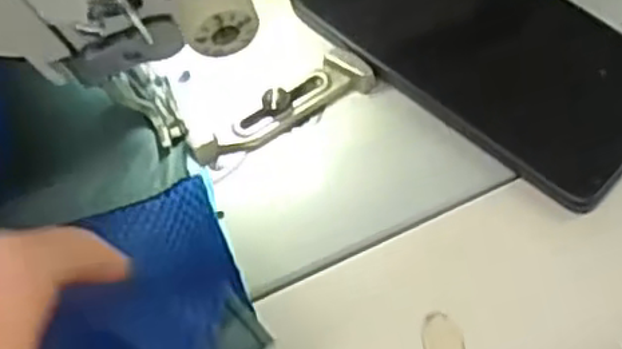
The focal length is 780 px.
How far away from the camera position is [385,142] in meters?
0.333

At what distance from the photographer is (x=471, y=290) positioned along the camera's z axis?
0.950ft

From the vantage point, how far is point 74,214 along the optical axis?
12.55 inches

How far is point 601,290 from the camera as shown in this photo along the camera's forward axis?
0.924 ft

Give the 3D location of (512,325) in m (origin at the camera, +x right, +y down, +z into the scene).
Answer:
(0.076, 0.057, 0.281)

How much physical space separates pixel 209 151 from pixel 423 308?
11.0 centimetres

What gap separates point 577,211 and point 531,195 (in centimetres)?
1.9

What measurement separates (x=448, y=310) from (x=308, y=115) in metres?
0.106

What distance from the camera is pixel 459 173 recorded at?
1.041 ft

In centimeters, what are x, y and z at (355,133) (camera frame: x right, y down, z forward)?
(2.0, -1.7, 33.8)

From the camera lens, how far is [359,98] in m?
0.341

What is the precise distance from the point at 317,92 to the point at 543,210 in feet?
0.354

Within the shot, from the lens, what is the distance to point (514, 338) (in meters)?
0.279

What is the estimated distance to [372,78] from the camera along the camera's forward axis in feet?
1.107

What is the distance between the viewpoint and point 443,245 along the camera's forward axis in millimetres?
298

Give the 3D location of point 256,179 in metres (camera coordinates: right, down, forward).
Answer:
(-0.022, 0.003, 0.335)
